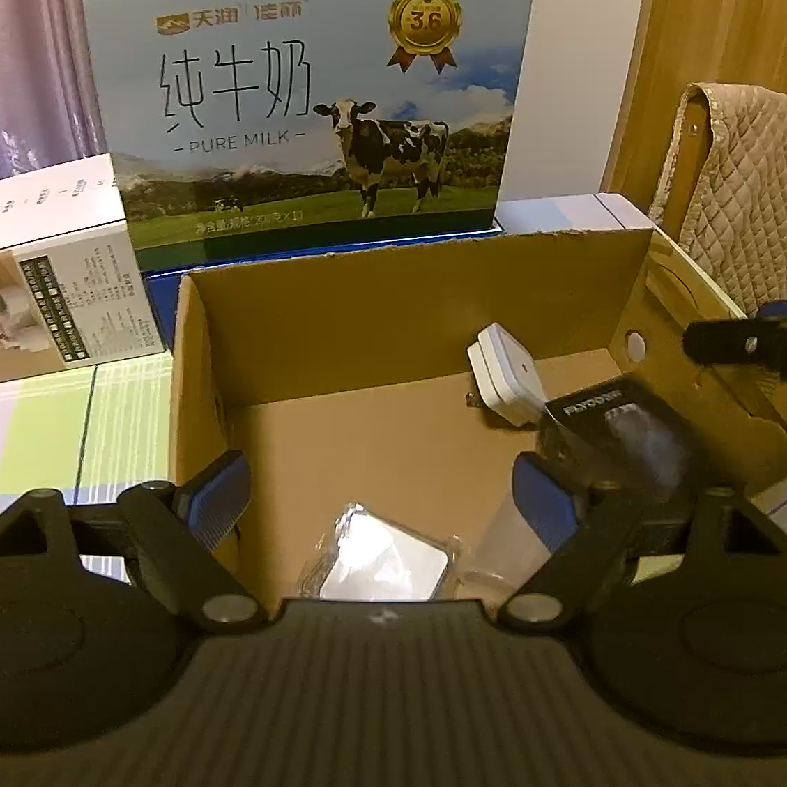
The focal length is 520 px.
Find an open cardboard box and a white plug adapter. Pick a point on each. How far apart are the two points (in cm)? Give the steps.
Open cardboard box: pixel (398, 282), depth: about 32.1 cm
White plug adapter: pixel (502, 373), depth: about 33.9 cm
Gap in the image plane: about 9.1 cm
Depth gap = 33.9 - 32.1 = 1.8 cm
Straight-line distance = sqrt(gap in the image plane^2 + depth gap^2) = sqrt(9.1^2 + 1.8^2) = 9.3 cm
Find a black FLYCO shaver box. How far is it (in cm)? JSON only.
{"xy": [614, 442], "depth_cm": 30.0}
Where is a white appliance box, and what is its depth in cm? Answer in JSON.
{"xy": [42, 282], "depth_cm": 31.9}
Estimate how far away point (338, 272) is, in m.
0.305
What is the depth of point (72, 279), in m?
0.327
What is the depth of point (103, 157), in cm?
38.4
